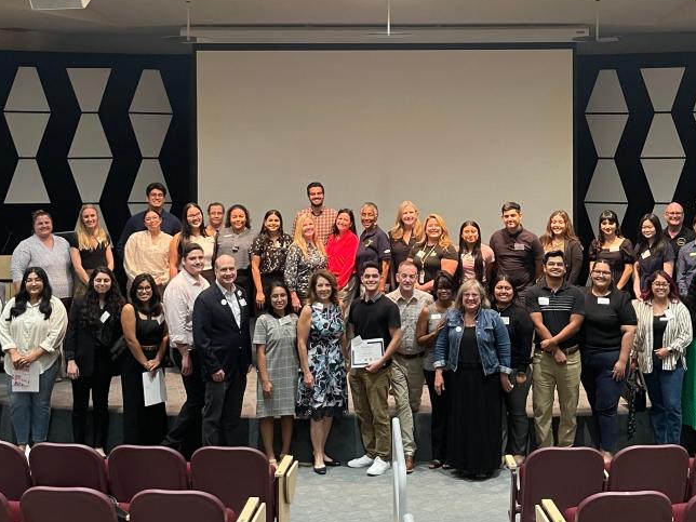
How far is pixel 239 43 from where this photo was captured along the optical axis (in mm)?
12432

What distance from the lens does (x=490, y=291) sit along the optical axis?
892 centimetres

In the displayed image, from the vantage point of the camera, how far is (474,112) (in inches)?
484

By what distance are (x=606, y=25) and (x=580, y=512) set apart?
9.53 meters

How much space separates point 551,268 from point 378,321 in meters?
1.23

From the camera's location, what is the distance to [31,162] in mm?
13482

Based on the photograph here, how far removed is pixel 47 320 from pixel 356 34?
601 centimetres

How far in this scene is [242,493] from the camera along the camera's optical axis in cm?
576

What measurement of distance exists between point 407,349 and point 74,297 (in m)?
2.71

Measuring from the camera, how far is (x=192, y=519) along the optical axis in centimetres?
482

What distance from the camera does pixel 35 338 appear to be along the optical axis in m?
7.59

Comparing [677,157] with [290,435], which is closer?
[290,435]

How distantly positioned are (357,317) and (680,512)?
285 centimetres

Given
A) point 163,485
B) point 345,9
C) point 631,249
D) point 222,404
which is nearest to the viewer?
point 163,485

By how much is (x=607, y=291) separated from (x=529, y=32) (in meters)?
5.57

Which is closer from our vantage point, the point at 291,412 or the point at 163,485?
the point at 163,485

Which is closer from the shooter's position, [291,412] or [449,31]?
[291,412]

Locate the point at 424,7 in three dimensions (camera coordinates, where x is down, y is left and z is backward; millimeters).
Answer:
(-2781, -835, -11893)

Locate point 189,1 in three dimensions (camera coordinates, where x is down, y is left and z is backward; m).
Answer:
(-2.78, 1.69, -11.70)

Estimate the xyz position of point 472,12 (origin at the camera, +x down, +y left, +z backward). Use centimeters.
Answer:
(-279, -140, -1218)

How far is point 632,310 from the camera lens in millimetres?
7196

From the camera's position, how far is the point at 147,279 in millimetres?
7359

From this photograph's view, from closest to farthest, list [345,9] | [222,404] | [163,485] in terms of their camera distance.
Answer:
[163,485], [222,404], [345,9]
